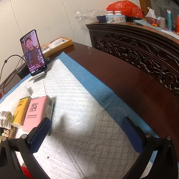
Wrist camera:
Q: How much extra depth does the dark carved cabinet at (148, 54) have over the spot at (35, 87), in millimeters? Answer in JSON.
A: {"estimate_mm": 99}
Q: What's the spatial distance between the pink tissue pack at (36, 112) and the dark carved cabinet at (148, 54), in millimeters? Answer in JSON.
A: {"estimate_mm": 483}
Q: If I'm looking through this camera, how far away is the pink tissue pack at (36, 112), in millimeters? Answer in JSON.
A: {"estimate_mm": 120}
Q: Give the depth of the spot at (106, 30) relative to the camera. [millimeters] Answer in JSON.
A: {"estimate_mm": 477}
Q: What depth would a depth sensor at the camera report for the spot at (125, 115), in millimeters? Answer in JSON.
A: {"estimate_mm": 118}
